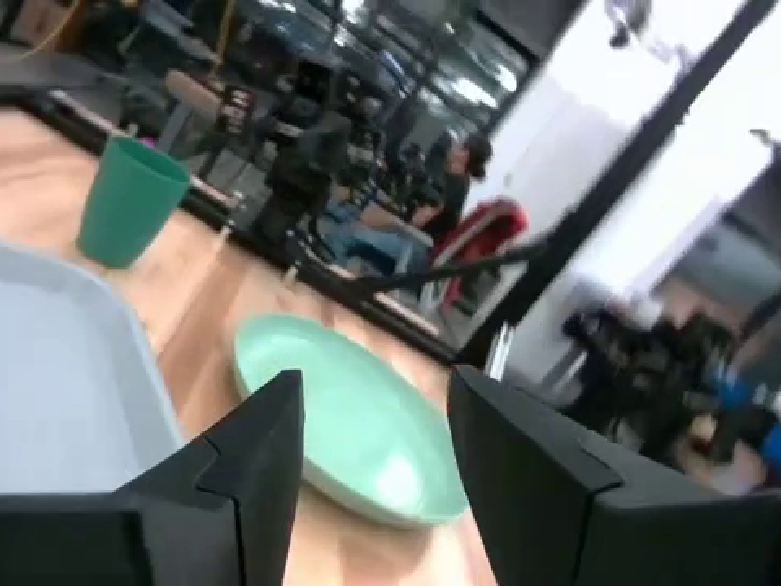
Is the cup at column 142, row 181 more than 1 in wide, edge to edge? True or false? true
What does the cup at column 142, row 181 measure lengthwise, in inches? It comes to about 4.6 in.
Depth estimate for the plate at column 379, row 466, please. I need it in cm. Depth: 44.9 cm.
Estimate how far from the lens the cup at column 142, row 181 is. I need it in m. Approximately 0.436 m.
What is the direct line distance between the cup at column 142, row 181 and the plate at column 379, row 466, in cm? Best guess: 31.2 cm.
